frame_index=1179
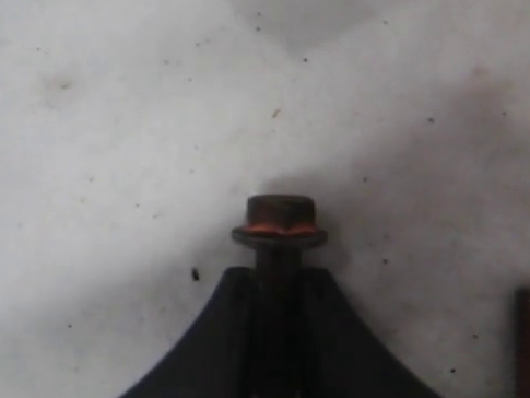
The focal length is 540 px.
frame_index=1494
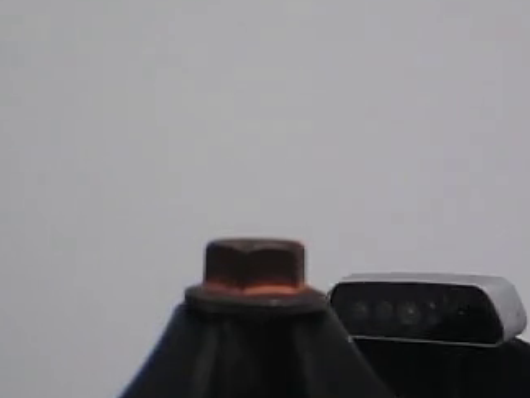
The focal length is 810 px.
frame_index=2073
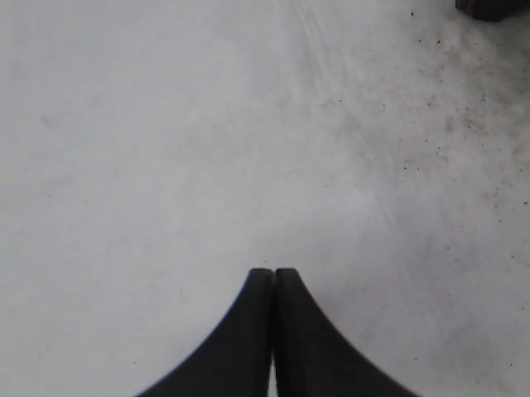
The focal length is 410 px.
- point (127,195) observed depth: 28.5 cm
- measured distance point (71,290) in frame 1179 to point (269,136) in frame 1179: 5.6 cm
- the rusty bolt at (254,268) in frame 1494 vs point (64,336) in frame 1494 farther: point (64,336) in frame 1494
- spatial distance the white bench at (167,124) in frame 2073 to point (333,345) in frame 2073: 24.6 cm
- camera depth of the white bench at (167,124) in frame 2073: 29.6 cm
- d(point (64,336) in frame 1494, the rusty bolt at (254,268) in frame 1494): 51.6 cm
